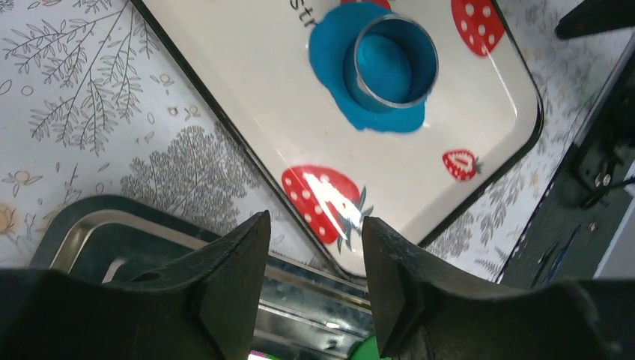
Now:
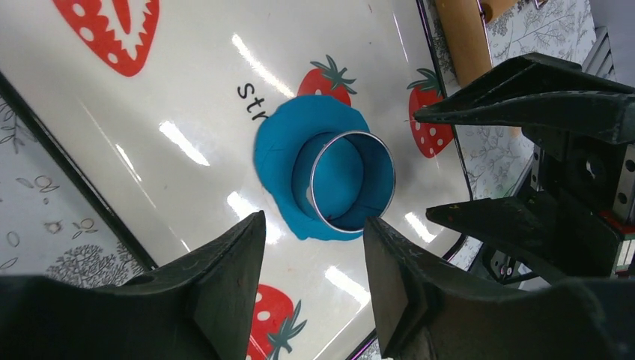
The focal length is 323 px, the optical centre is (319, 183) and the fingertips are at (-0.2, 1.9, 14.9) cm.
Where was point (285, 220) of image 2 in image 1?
[342, 111]
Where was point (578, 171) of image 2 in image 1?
out of view
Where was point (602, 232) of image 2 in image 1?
out of view
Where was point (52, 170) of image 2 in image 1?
[169, 69]
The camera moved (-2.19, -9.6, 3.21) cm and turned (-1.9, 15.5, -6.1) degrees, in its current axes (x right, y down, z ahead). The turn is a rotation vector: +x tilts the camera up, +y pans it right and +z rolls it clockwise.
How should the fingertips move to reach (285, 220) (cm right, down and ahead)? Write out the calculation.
In image 1: (342, 111)
Lens distortion: small
Without the rotation = (342, 111) rotated by (1.9, -15.5, 6.1) degrees = (262, 97)
Shift in y = 97 - 220 = -123 px
Pixels from centre = 97 - 183 = -86 px
Depth = (focal length * move down - pixels from centre * move ahead) / shift = (323 * (-9.6) - (-86) * 3.21) / (-123) = (-3100.8 - (-276.06)) / (-123) = -2824.74 / (-123) = 23.0 cm
Right of the camera = (x - centre x) * depth / focal length = (285 - 319) * 23.0 / 323 = -2.4 cm
Down from the camera = (y - centre y) * depth / focal length = (220 - 183) * 23.0 / 323 = 2.6 cm
Offset = (right, down, depth) - fingertips = (-2.4, 2.6, 23.0) - (-0.2, 1.9, 14.9) = (-2.2, 0.7, 8.1) cm
Between the fingers? no
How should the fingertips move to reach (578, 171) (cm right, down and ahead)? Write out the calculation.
In image 1: out of view, so can't triangulate
Estimated depth: about 20.1 cm
Right of the camera: about 16.4 cm
Down from the camera: about -0.8 cm
Offset = (right, down, depth) - fingertips = (16.4, -0.8, 20.1) - (-0.2, 1.9, 14.9) = (16.6, -2.7, 5.2) cm
Between the fingers? no
